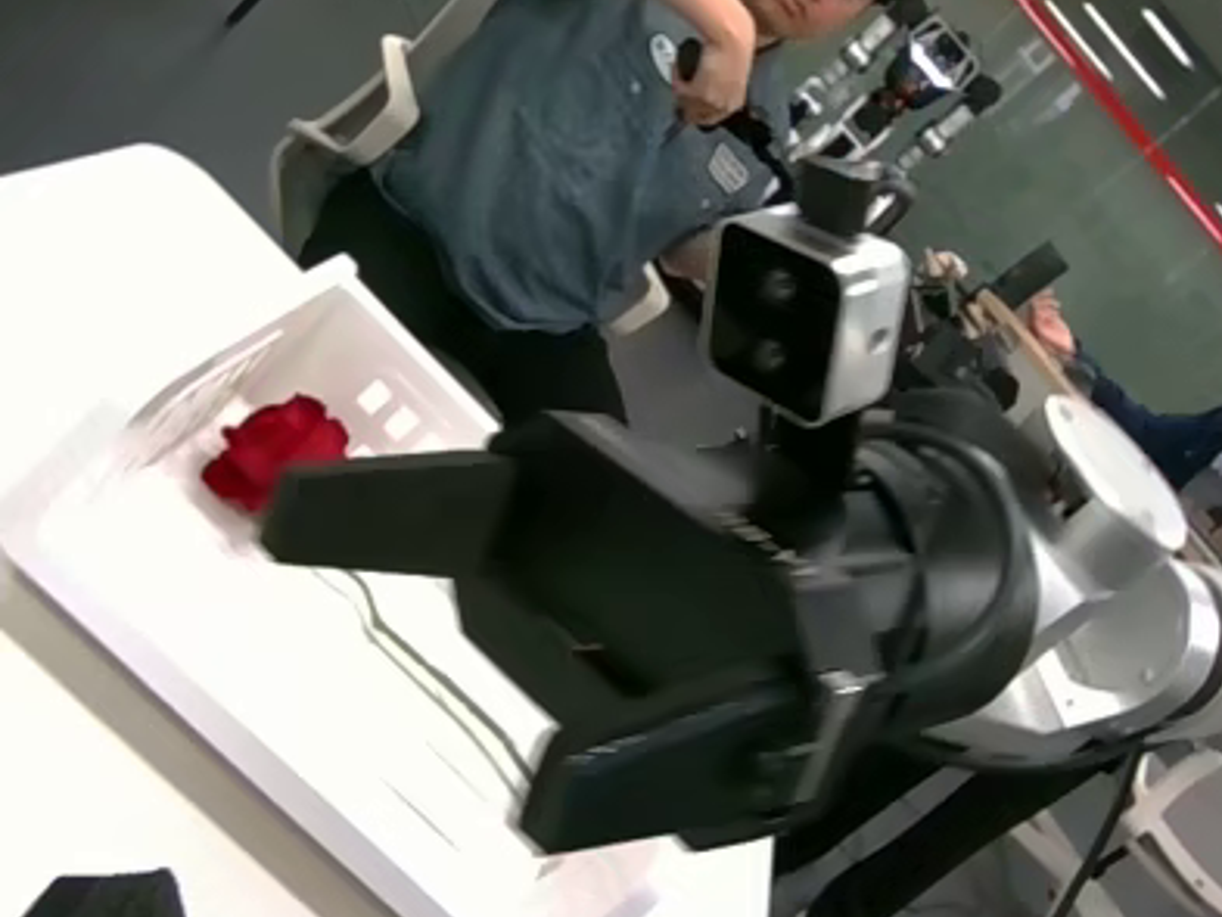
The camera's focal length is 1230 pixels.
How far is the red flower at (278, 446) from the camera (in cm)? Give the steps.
Actual size ~ 7.7 cm
Edge pixels: (214, 490), (327, 414)
Size in pixels = sqrt((327 - 214)**2 + (490 - 414)**2) = 136 px
Depth = focal length * actual size / size in pixels = 1230 * 7.7 / 136 = 69.6 cm
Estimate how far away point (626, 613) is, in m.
0.282
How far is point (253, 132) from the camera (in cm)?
281.7
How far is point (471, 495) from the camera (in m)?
0.303
